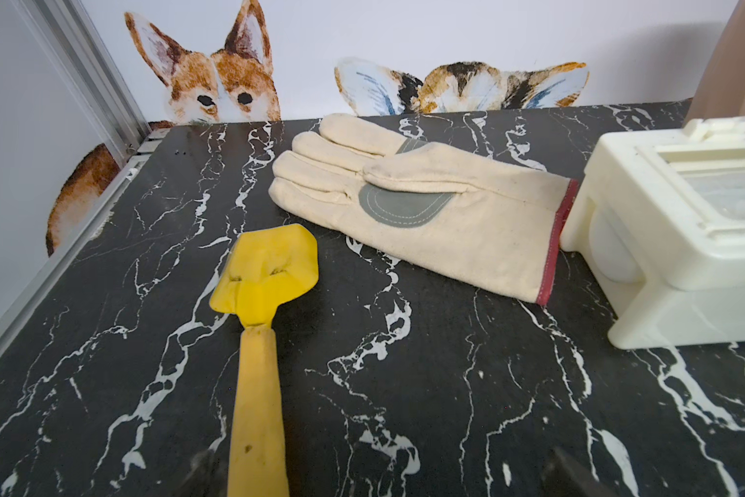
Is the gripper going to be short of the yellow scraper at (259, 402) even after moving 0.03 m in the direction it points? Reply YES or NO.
YES.
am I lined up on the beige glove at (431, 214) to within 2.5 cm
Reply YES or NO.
NO.
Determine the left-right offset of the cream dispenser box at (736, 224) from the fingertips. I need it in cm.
14.4 cm right.
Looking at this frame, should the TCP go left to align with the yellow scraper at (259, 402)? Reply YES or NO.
YES.
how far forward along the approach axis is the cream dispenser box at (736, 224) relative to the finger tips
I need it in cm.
6.7 cm.
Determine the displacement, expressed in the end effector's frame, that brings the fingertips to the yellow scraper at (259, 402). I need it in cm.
5.5 cm left, then 2.2 cm down, then 4.6 cm forward.
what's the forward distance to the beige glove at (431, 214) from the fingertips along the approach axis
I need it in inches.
7.3 in.
